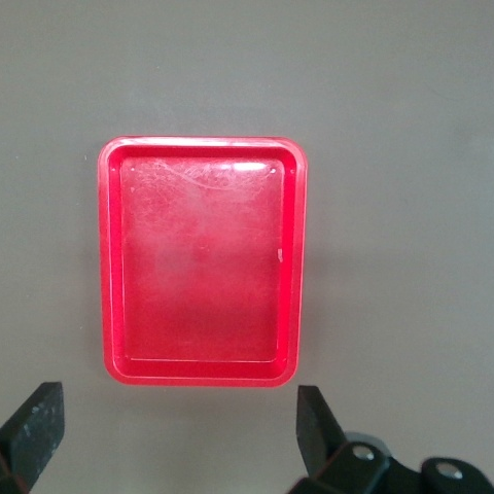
- the red tray at (202, 213) real width (mm): 264
- distance from camera to the red tray at (202, 213) (mm): 539
